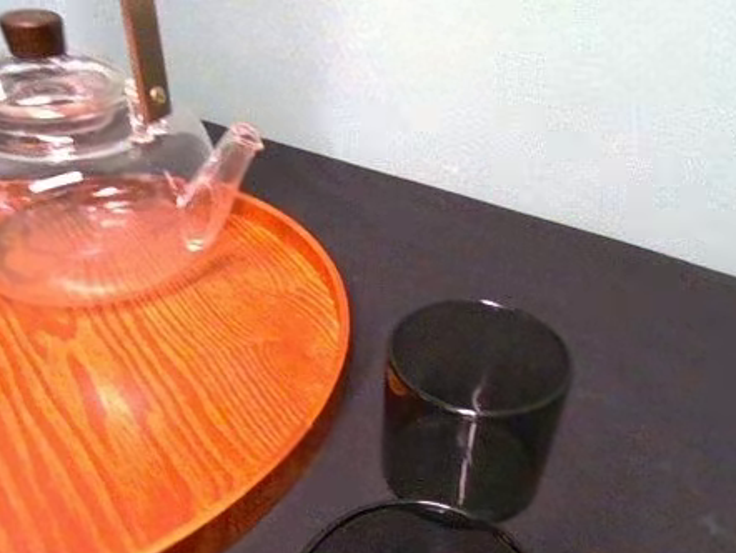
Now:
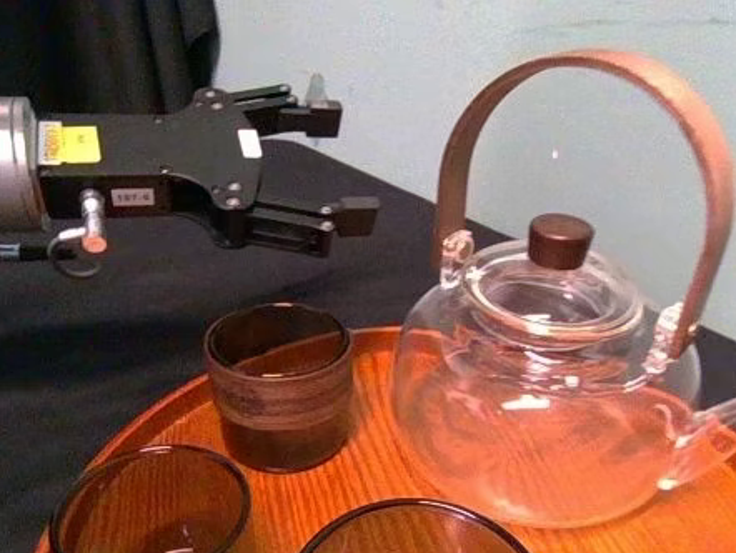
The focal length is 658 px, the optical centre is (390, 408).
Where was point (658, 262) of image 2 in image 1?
[250, 96]
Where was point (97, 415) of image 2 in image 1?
out of view
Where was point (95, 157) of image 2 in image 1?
out of view
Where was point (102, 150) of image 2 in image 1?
out of view
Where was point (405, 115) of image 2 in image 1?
out of view
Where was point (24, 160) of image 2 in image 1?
out of view
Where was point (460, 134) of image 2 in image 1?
out of view
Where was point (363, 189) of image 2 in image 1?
out of view
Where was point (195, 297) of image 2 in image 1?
out of view
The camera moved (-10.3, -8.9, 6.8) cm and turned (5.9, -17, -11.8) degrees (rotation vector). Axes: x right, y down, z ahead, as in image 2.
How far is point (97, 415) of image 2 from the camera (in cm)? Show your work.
Match in image 1: out of view, so can't triangulate
Depth by eye ≈ 36.8 cm
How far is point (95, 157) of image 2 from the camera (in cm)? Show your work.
Match in image 1: out of view, so can't triangulate
Depth by eye ≈ 29.6 cm
